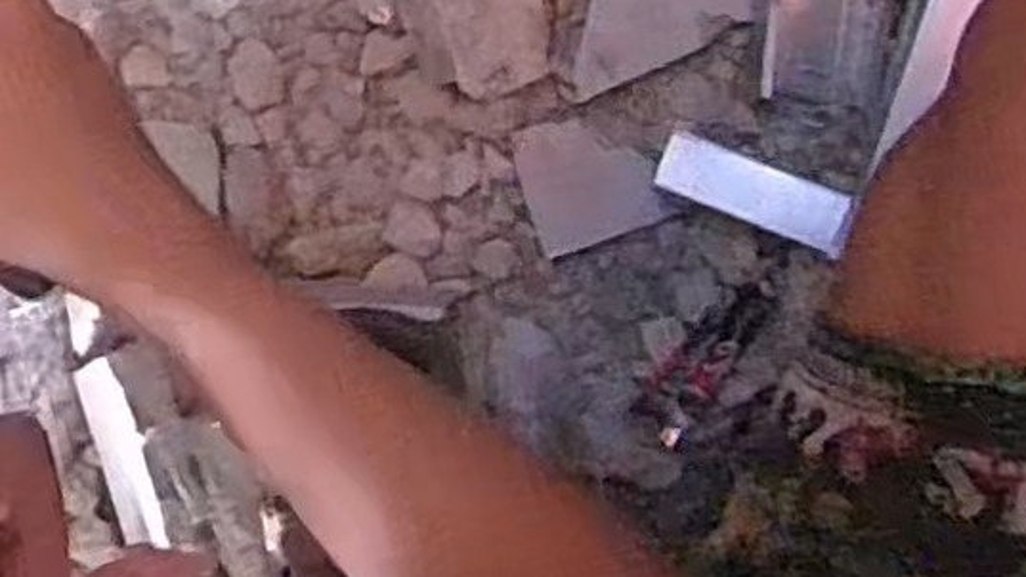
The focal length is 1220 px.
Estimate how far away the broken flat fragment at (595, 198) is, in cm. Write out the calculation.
Edge pixels: (527, 209), (653, 163)
Physical size ≈ 8.2 cm
Apparent size = √((653 − 527)² + (209 − 163)²) = 134 px
Depth = focal length × physical size / apparent size = 1220 × 8.2 / 134 = 74.7 cm
